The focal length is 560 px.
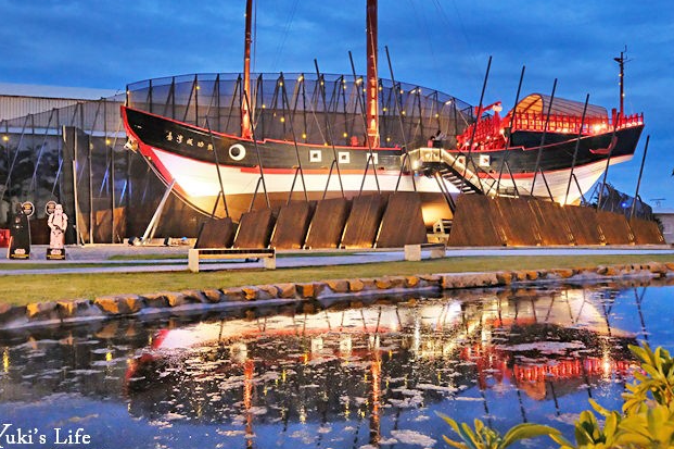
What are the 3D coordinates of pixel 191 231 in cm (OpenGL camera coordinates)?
(-966, -43, -3754)

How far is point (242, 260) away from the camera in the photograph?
18.3m

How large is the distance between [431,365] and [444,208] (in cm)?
3195

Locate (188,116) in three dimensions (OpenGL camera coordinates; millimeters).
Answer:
(-10633, 7689, -40466)

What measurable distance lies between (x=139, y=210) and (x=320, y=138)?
46.1 ft

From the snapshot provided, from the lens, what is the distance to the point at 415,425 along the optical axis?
330 centimetres

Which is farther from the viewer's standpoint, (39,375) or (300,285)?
(300,285)

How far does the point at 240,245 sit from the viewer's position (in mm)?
21599

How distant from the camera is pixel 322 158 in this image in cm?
3575

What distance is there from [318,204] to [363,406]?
18252mm

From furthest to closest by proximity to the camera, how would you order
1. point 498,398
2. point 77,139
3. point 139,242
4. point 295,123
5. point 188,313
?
point 295,123
point 77,139
point 139,242
point 188,313
point 498,398

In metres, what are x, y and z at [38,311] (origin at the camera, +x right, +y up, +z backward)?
(-3.73, -1.09, -7.09)

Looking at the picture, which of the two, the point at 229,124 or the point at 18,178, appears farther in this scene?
the point at 229,124

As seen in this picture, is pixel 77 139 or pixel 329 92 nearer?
pixel 77 139

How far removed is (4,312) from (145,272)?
5.68 m

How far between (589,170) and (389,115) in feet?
52.1

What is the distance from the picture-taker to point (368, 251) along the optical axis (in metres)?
19.3

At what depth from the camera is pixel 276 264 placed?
14735mm

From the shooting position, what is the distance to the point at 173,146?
30.2 m

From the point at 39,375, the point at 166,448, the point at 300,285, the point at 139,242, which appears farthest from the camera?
the point at 139,242

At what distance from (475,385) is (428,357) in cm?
104

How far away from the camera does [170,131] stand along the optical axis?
29.9 metres

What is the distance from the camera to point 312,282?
975 centimetres
